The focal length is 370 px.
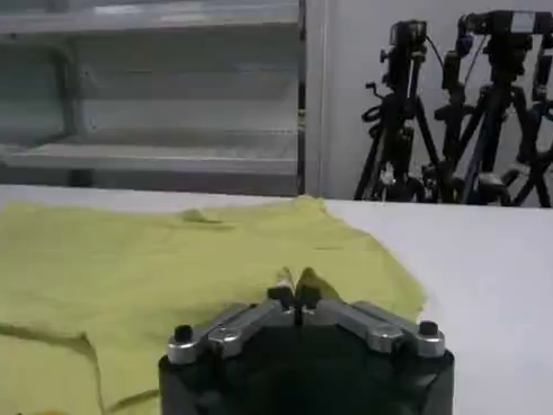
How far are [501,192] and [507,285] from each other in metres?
0.89

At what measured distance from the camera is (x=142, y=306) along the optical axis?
29.8 cm

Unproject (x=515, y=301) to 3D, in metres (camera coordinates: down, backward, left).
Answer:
(0.076, -0.294, -0.193)

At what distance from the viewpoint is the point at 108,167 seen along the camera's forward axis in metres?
1.07

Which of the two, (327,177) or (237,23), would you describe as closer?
(237,23)

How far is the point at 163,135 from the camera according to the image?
1.31m

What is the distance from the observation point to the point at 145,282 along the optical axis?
332mm

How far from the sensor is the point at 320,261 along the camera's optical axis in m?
0.36

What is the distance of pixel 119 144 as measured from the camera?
3.983ft

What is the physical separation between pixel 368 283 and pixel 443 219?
0.604 ft

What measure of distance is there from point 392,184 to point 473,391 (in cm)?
81.2

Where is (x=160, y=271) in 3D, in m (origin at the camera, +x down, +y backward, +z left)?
(0.060, -0.351, 0.109)

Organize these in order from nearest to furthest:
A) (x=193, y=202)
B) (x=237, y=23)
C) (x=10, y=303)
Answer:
1. (x=10, y=303)
2. (x=193, y=202)
3. (x=237, y=23)

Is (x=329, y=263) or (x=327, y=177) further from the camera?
(x=327, y=177)

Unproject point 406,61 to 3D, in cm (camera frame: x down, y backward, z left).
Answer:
(-36.3, -92.6, -32.3)

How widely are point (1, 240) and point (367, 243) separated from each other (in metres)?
0.40

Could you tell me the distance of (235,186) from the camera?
1400 mm

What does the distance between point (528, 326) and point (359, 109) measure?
1.19 metres

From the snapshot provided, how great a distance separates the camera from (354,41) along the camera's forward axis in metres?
1.32

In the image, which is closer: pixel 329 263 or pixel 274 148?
pixel 329 263

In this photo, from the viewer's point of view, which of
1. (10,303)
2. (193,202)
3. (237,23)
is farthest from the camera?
(237,23)

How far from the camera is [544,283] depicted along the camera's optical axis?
317 millimetres

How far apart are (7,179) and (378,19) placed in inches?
52.78
